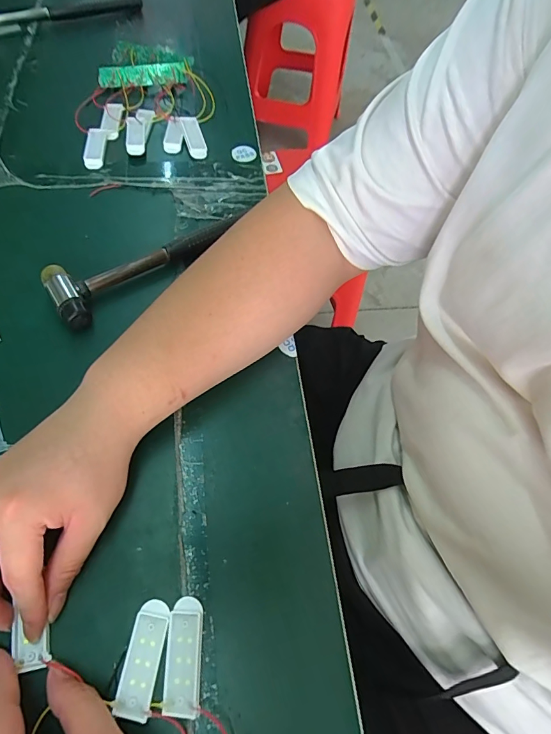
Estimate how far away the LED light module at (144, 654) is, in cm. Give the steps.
Opposite edges: (159, 600), (128, 720)
Actual span ≈ 7.3 cm
Span in the image = √((159 − 128)² + (720 − 600)²) = 124 px
Focal length ≈ 410 px
Distance from the camera = focal length × actual span ÷ span in the image = 410 × 7.3 ÷ 124 = 24.1 cm
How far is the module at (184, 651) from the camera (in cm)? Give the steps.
Opposite edges: (186, 596), (180, 719)
Actual span ≈ 7.3 cm
Span in the image = √((186 − 180)² + (719 − 596)²) = 123 px
Distance from the camera = focal length × actual span ÷ span in the image = 410 × 7.3 ÷ 123 = 24.3 cm
